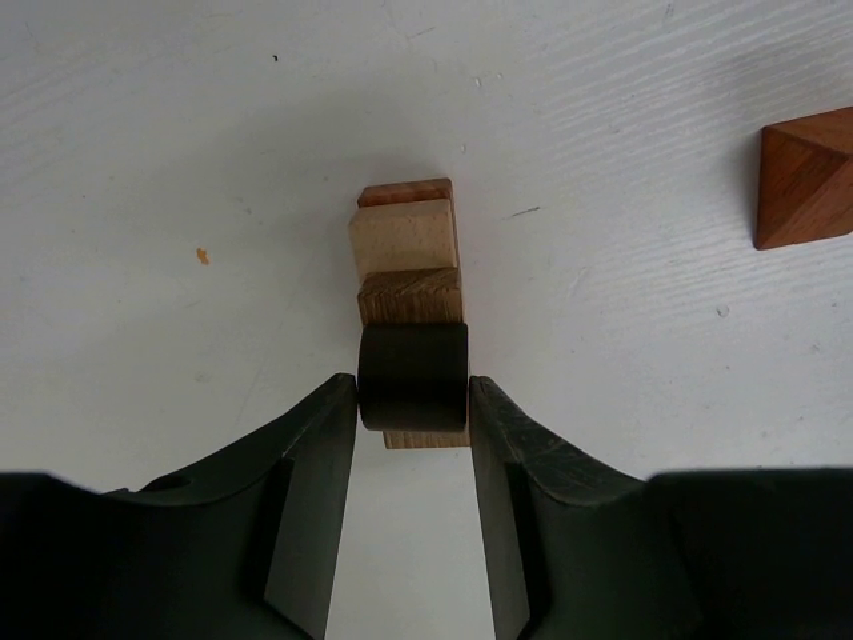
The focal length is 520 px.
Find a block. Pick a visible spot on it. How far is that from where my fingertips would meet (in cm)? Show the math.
Where the fingertips would meet: at (409, 384), depth ≈ 14.9 cm
Block: at (807, 152), depth ≈ 13.8 cm
Ahead = object depth − fingertip depth = 13.8 − 14.9 = -1.1 cm
Right of the fingertips ≈ 10.6 cm
Down from the fingertips ≈ -6.3 cm
Distance = √(ahead² + right² + down²) = √((-1.1)² + 10.6² + (-6.3)²) = 12.4 cm
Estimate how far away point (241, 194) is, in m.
0.179
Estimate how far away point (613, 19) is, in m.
0.146
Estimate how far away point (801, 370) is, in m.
0.200
